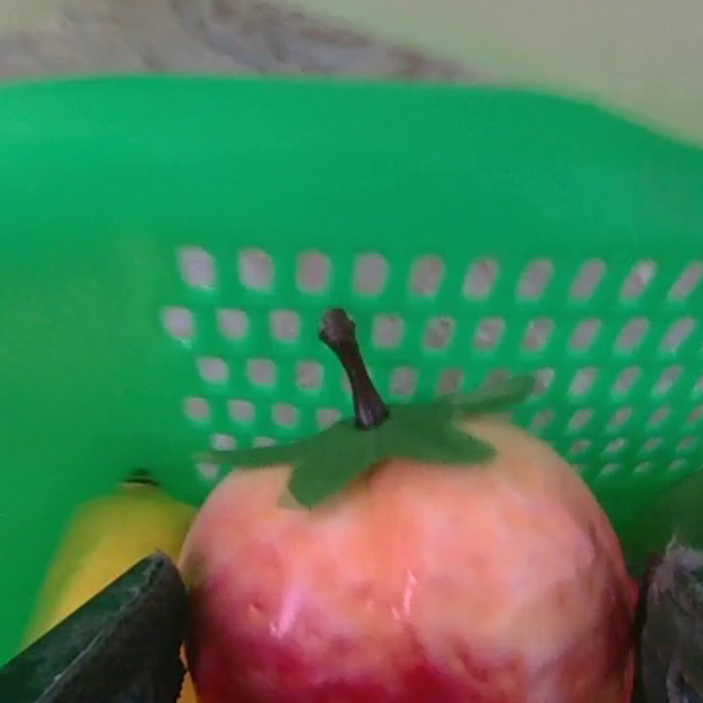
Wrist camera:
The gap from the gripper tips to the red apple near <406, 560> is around 1.6cm.
